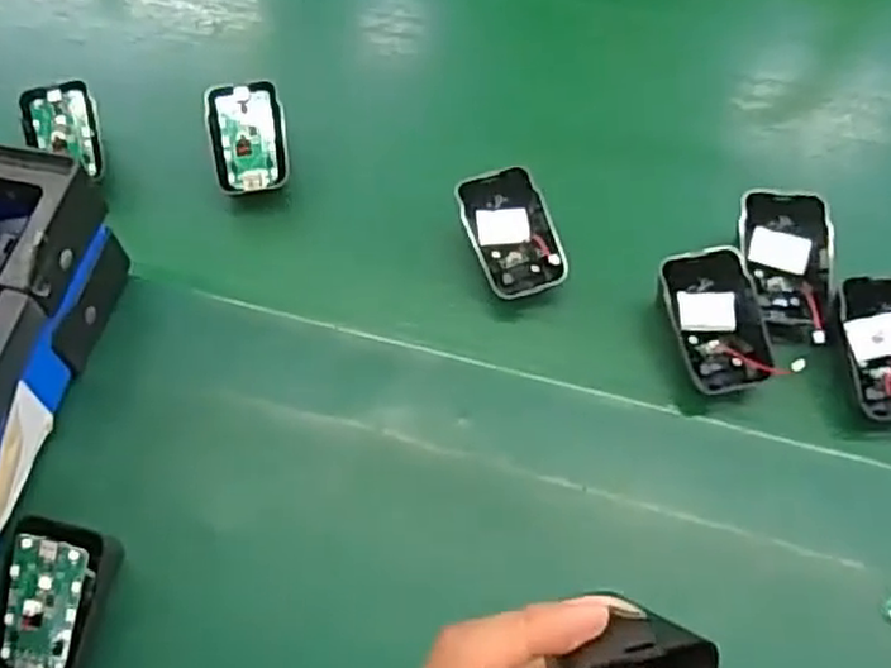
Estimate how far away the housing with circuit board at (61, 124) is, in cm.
53.5
